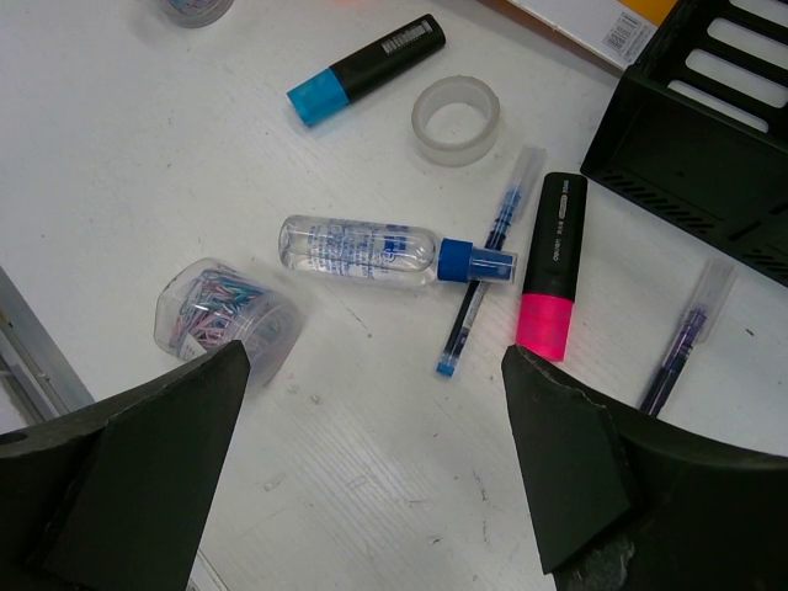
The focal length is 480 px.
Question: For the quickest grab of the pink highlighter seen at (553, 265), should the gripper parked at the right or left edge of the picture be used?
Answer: right

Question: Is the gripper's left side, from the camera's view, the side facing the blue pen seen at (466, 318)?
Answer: no

